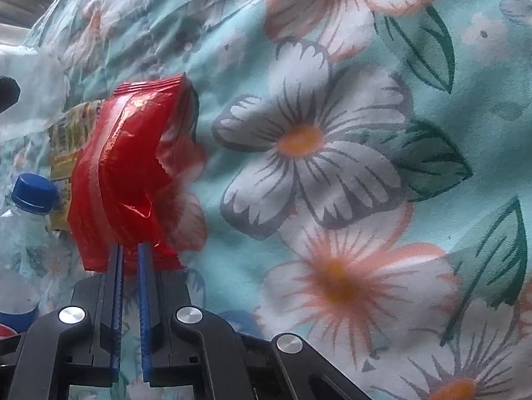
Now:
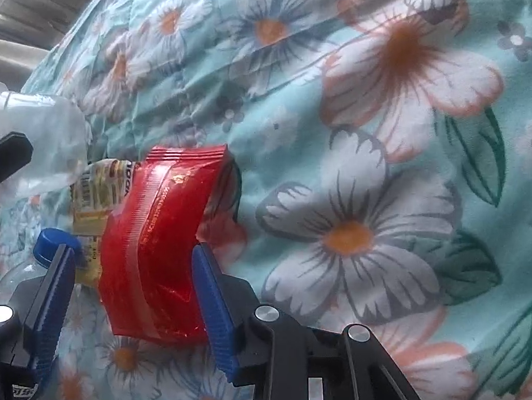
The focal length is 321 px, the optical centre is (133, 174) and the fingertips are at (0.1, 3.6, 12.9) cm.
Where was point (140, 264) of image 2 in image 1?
[101, 182]
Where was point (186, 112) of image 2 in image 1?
[151, 51]
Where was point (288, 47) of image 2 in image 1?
out of view
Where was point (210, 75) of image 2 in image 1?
[171, 14]
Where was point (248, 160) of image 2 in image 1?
[203, 83]
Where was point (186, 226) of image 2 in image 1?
[145, 146]
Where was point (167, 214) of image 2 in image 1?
[126, 133]
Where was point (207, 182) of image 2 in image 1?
[165, 105]
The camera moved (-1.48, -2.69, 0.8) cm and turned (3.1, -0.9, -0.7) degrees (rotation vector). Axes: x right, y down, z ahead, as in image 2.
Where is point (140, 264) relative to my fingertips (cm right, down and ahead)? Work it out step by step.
In image 1: (101, 182)
Lens distortion: small
Corrected for the turn = (101, 182) rotated by (-3.1, 0.9, 0.7) degrees = (106, 199)
Parallax in y = 199 - 264 = -65 px
Pixels from centre = 199 - 174 = 25 px
Depth = (focal length * move down - pixels from centre * move ahead) / parallax = (321 * (-2.69) - 25 * 0.8) / (-65) = (-863.49 - 20) / (-65) = -883.49 / (-65) = 13.6 cm
Right of the camera = (x - centre x) * depth / focal length = (140 - 133) * 13.6 / 321 = 0.3 cm
Down from the camera = (y - centre y) * depth / focal length = (264 - 174) * 13.6 / 321 = 3.8 cm
Offset = (right, down, depth) - fingertips = (0.3, 3.8, 13.6) - (0.1, 3.6, 12.9) = (0.2, 0.2, 0.7) cm
Between the fingers? maybe
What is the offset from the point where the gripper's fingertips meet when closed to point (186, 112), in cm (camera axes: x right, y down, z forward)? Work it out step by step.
In image 1: (151, 51)
Lens distortion: too large to triangulate
Depth: about 16.4 cm
Right of the camera = (x - centre x) * depth / focal length = (186 - 133) * 16.4 / 321 = 2.7 cm
Down from the camera = (y - centre y) * depth / focal length = (112 - 174) * 16.4 / 321 = -3.2 cm
Offset = (right, down, depth) - fingertips = (2.7, -3.2, 16.4) - (0.1, 3.6, 12.9) = (2.6, -6.8, 3.5) cm
Between the fingers? no
